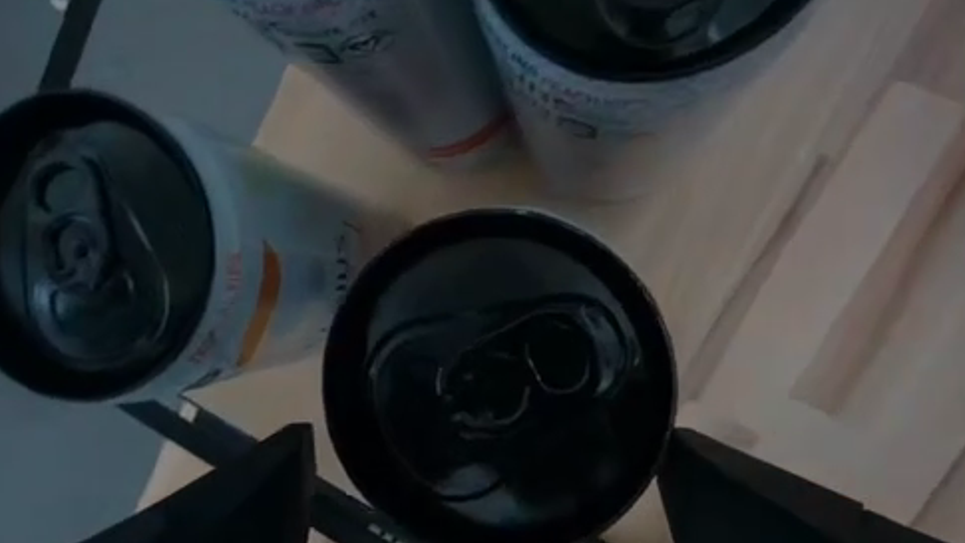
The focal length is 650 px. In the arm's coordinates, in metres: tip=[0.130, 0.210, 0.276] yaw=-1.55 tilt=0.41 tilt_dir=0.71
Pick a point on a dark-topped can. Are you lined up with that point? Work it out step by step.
Dark-topped can: pixel (498, 384)
Going straight down, the gripper lands at: (505, 462)
Error right in the image ~ -0.001 m
Error up in the image ~ 0.013 m
Image right, in the arm's axes = (cos(yaw), sin(yaw)) = (cos(-1.55), sin(-1.55)) = (0.021, -1.000)
Image up, in the arm's axes = (-sin(yaw), cos(yaw)) = (1.000, 0.021)
Move = error right * image right + error up * image up = -0.001 * (0.021, -1.000) + 0.013 * (1.000, 0.021) = (0.013, 0.001) m
Goal = tip + move = (0.130, 0.210) + (0.013, 0.001) = (0.143, 0.211) m
Length of the move = sqrt(0.013**2 + 0.001**2) = 0.013 m
Lined up (within 0.02 m)? 0.013 < 0.02, so yes
